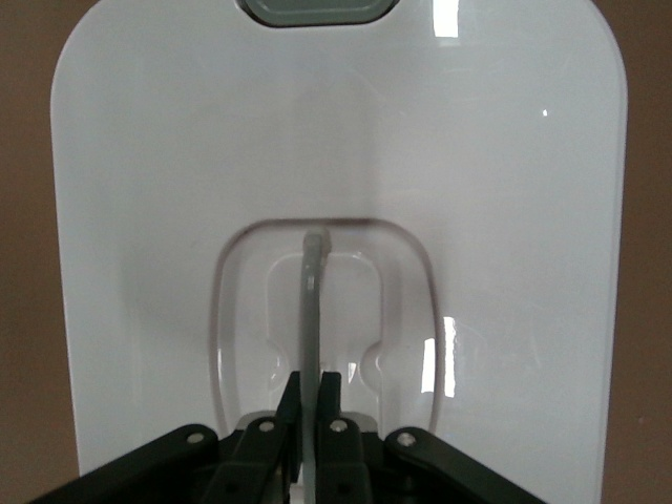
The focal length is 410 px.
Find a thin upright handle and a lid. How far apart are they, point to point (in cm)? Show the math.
Thin upright handle: at (312, 305), depth ≈ 16.3 cm
Lid: at (158, 210), depth ≈ 16.9 cm
Gap across the image ≈ 7.5 cm
Depth gap = 16.9 - 16.3 = 0.6 cm
Straight-line distance = √(gap across the image² + depth gap²) = √(7.5² + 0.6²) = 7.5 cm
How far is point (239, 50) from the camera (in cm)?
15.7
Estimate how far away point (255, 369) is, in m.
0.17
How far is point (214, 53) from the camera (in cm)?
15.8
